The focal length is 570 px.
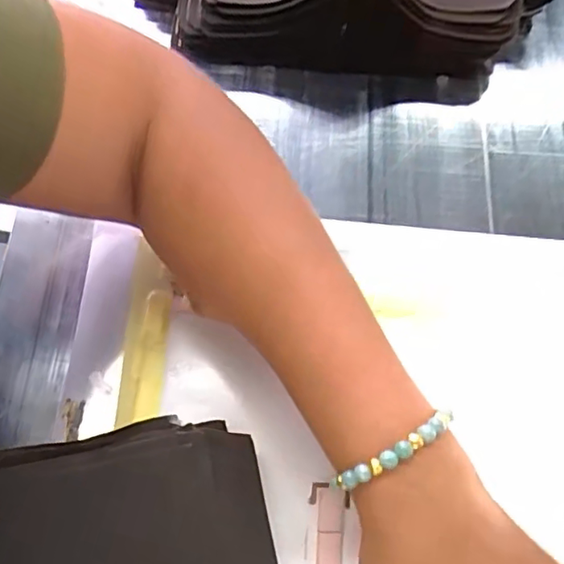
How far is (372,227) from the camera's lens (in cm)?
37.4

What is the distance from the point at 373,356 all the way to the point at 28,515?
0.544 ft

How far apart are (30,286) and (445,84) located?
1.028 ft

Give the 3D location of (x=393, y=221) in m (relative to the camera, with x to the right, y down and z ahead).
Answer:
(0.066, -0.031, 0.374)

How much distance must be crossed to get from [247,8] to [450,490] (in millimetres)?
327

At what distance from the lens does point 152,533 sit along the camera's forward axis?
0.233m

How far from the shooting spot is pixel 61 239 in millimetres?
354

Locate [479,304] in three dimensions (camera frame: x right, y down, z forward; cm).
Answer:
(12.6, 2.0, 38.9)

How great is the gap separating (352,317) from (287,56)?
0.246 metres

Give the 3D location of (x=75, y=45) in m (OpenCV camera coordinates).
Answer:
(-0.089, -0.095, 0.258)

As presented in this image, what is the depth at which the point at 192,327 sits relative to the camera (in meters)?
0.329

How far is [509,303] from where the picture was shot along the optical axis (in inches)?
15.06

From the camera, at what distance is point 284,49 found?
43.0 cm

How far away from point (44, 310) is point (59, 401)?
0.061 meters

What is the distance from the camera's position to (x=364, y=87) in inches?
16.79

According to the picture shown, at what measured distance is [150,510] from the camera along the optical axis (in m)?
0.236

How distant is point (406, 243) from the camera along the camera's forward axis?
0.380 meters

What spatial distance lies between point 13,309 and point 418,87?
0.312 m
